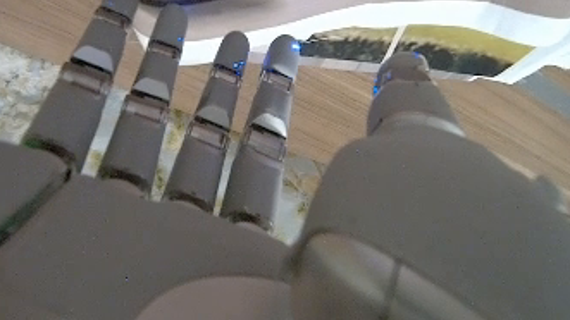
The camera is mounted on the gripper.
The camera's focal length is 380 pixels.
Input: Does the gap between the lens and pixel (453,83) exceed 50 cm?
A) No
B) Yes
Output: A
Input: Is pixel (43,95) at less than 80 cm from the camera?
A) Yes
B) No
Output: A
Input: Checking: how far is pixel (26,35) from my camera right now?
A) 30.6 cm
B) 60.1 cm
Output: A
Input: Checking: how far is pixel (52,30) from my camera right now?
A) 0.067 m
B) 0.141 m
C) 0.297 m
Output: C
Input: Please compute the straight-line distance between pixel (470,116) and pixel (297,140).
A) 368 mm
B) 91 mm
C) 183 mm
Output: C
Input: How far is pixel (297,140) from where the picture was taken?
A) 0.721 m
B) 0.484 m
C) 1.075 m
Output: B
